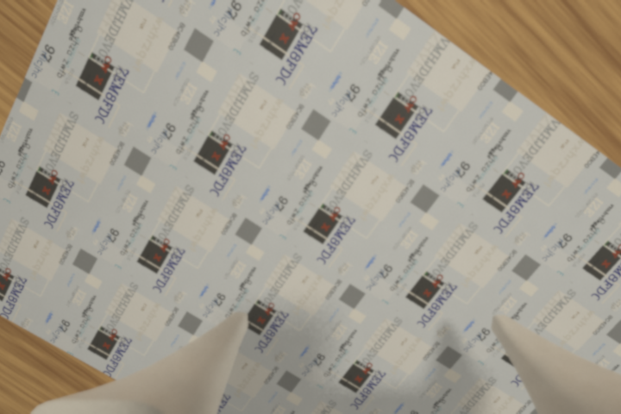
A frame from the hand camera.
Seen from the hand camera, aiming at the sheet of paper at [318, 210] calls for a shift up.
Relative to the gripper, the sheet of paper is on the left.
In the wrist camera image, the vertical offset of pixel [13, 398] from the gripper's pointing line is 3.0 inches down.
The remaining forward travel before the fingers are even with the sheet of paper is 1.8 inches.
The range from the camera to pixel [387, 277] is 6.4 inches.
The fingertips would come level with pixel [385, 313] after a forward move of 1.7 inches.
